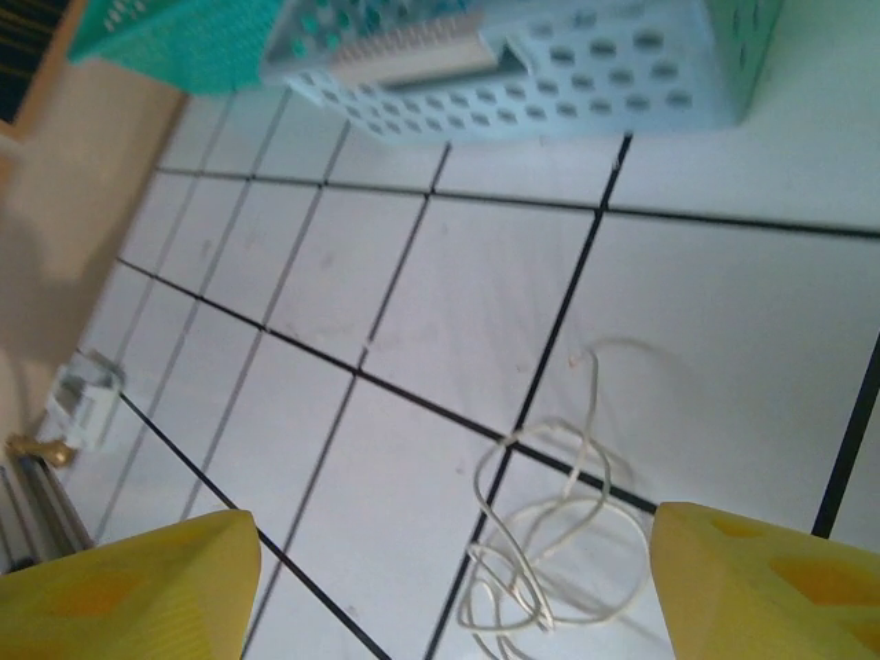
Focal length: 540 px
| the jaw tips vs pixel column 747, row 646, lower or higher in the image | Higher |
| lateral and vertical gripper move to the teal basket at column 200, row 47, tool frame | Left 0.175 metres, up 0.085 metres |
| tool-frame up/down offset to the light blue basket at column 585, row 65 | Up 0.073 metres |
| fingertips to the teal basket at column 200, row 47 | 0.416 metres |
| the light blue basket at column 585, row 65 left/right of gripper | Right |
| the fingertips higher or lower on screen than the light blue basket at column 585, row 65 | Lower |
